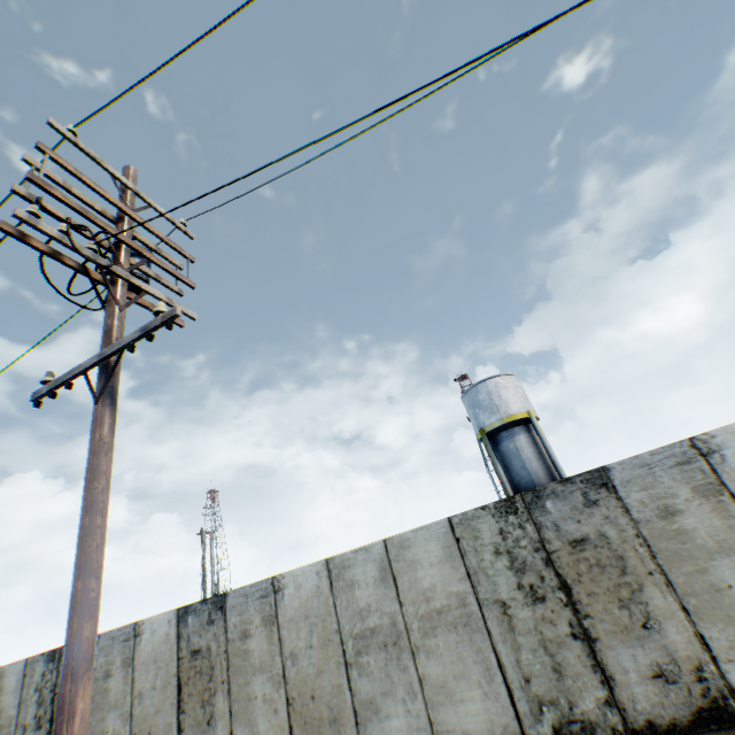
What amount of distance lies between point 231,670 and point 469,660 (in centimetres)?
441

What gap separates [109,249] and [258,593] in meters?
6.47

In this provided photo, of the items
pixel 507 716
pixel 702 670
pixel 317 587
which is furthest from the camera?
pixel 317 587

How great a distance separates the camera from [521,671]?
5055 millimetres

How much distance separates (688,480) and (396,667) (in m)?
5.07

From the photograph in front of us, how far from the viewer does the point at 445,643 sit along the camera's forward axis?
5539 mm

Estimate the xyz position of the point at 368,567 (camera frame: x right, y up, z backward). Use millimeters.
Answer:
(10, -3496, -6410)

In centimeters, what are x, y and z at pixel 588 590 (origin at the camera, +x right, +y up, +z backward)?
(305, -308, -507)

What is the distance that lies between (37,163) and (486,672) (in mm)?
9087

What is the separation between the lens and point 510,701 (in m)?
4.99

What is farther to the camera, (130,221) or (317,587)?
(317,587)

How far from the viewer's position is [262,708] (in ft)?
20.6

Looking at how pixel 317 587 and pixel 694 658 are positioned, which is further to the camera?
pixel 317 587

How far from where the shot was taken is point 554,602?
17.0 feet

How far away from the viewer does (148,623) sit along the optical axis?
788cm

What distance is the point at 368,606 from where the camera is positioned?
6.18 m

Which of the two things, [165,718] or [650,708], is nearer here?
[650,708]

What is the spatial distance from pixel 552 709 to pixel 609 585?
174 centimetres

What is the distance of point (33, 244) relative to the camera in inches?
164

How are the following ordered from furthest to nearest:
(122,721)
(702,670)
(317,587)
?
1. (122,721)
2. (317,587)
3. (702,670)

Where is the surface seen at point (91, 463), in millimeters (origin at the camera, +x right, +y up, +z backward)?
(-2697, -936, -3588)

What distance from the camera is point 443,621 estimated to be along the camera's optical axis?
18.5 feet

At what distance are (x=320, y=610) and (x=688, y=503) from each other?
591 centimetres
